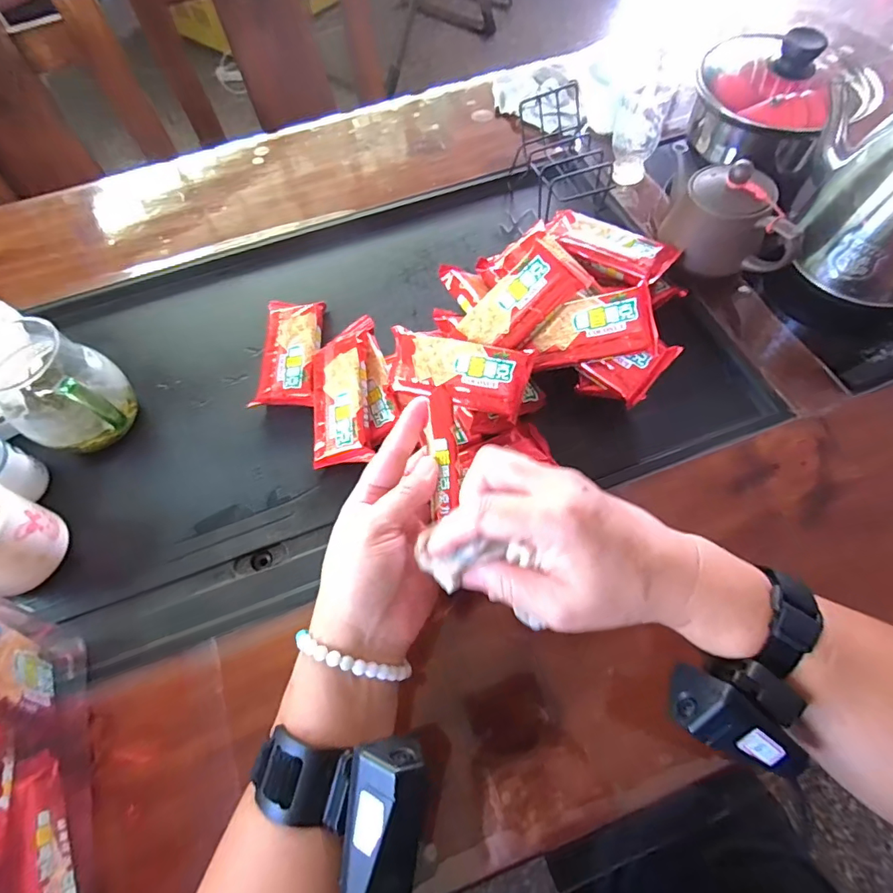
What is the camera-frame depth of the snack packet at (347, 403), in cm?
42.3
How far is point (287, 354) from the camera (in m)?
0.45
